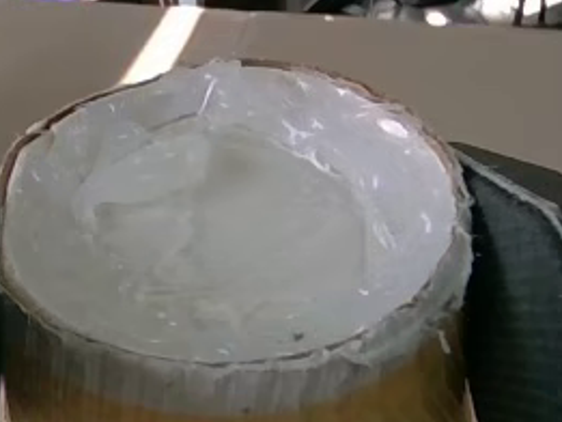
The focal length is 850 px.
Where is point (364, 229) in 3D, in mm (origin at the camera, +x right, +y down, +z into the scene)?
(8, 2, 91)

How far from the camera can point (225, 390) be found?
0.076 meters

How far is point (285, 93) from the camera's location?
11.2cm

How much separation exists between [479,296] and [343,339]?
0.072ft

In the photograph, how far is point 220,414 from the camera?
0.254ft

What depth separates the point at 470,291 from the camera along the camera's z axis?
3.82 inches

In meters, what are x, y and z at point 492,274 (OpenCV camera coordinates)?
(0.021, 0.006, 0.091)

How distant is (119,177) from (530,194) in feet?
0.145

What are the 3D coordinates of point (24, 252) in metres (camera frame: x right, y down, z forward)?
(-0.026, 0.004, 0.085)

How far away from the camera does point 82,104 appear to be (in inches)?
4.38

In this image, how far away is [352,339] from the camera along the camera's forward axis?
0.258 ft

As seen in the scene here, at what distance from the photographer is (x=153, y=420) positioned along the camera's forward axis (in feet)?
0.257

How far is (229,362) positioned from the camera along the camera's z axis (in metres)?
0.076

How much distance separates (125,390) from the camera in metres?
0.077

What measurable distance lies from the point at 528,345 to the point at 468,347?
0.015 metres

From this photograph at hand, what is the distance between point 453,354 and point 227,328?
2.4 centimetres

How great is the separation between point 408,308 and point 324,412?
12 millimetres
